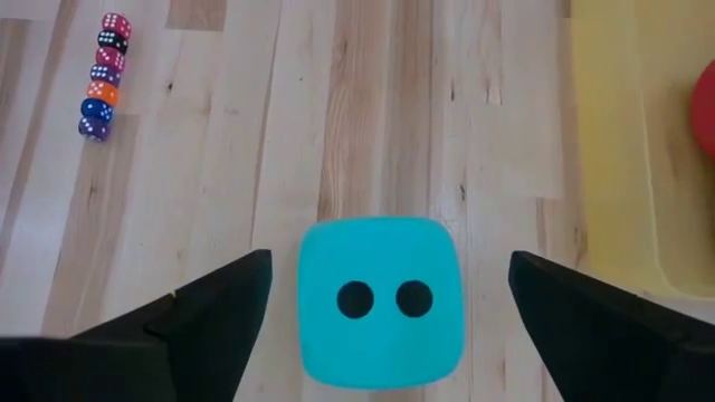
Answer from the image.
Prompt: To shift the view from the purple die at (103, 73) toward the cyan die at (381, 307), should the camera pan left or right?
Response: right

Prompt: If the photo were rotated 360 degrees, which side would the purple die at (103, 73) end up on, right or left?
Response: left

